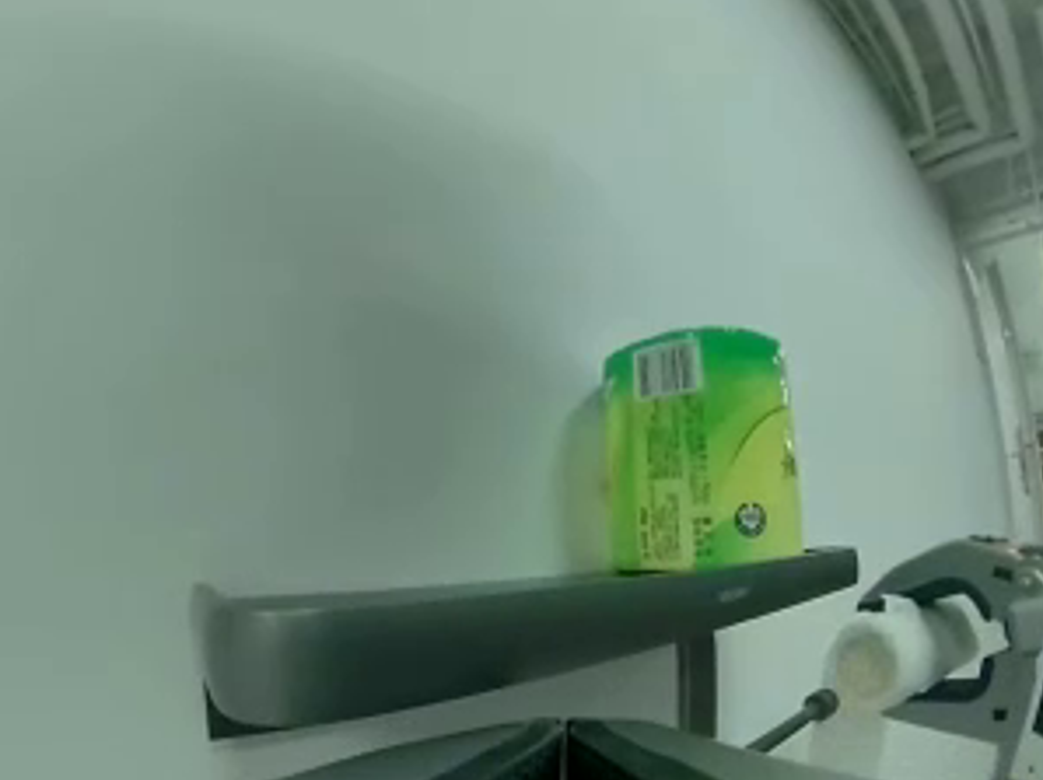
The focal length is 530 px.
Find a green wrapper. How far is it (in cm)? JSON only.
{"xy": [694, 452], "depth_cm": 21.3}
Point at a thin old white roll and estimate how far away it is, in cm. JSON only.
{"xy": [911, 648], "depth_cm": 25.1}
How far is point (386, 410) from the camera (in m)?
0.196
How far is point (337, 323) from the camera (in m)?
0.187
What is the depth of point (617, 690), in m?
0.254
